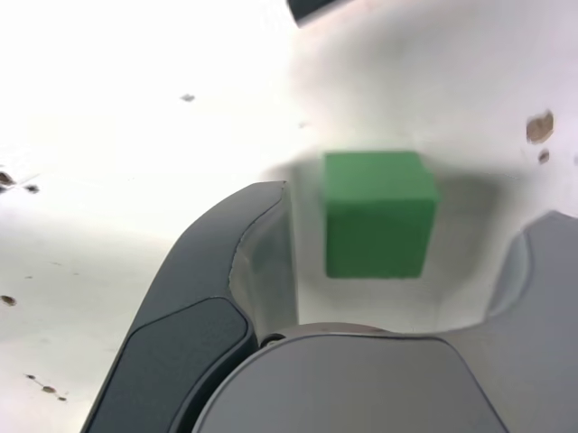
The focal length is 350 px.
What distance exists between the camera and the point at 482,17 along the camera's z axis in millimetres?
124

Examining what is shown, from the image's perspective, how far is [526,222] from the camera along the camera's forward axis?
0.564ft

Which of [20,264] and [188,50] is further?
[20,264]

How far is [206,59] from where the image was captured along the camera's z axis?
0.138 m

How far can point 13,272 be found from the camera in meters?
0.219

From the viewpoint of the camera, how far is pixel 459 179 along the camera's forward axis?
0.161 metres

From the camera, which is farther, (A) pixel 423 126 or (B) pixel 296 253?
(B) pixel 296 253

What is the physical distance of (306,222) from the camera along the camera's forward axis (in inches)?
7.14

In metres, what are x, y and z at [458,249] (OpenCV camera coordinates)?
(0.090, 0.017, 0.184)

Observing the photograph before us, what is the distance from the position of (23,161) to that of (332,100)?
0.497 ft

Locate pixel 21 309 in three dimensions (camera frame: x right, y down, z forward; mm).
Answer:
(-183, 64, 241)

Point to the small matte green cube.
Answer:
(377,213)

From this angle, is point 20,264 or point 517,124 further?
point 20,264

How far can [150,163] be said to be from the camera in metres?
0.167

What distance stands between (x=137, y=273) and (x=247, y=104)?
0.418 feet

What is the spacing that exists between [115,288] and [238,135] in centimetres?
13.6

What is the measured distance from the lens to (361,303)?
0.702ft

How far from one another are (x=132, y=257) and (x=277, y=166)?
106 mm
